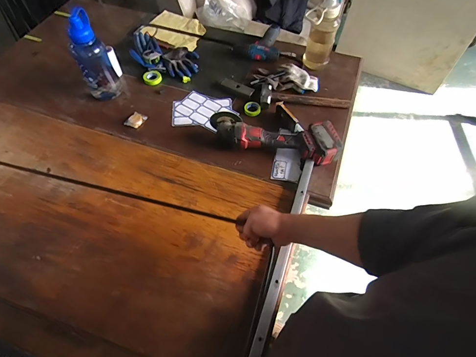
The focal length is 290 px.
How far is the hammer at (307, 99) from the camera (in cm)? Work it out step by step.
Opposite edges: (272, 96), (351, 104)
Physical span parallel to the image plane ≈ 27.6 cm
Apparent span = sqrt((351 - 272)^2 + (104 - 96)^2) = 79 px
Depth = focal length * physical span / apparent span = 290 * 27.6 / 79 = 101.3 cm
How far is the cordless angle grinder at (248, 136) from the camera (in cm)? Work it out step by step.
Opposite edges: (217, 134), (342, 144)
Physical span parallel to the image plane ≈ 38.6 cm
Apparent span = sqrt((342 - 217)^2 + (144 - 134)^2) = 125 px
Depth = focal length * physical span / apparent span = 290 * 38.6 / 125 = 89.6 cm
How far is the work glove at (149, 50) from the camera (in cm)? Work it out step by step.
Opposite edges: (129, 49), (165, 70)
Physical span parallel to the image plane ≈ 16.3 cm
Apparent span = sqrt((165 - 129)^2 + (70 - 49)^2) = 42 px
Depth = focal length * physical span / apparent span = 290 * 16.3 / 42 = 112.5 cm
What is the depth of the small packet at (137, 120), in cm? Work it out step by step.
Opposite edges: (123, 124), (147, 117)
Physical span parallel to the image plane ≈ 8.3 cm
Apparent span = sqrt((147 - 123)^2 + (124 - 117)^2) = 25 px
Depth = focal length * physical span / apparent span = 290 * 8.3 / 25 = 96.3 cm
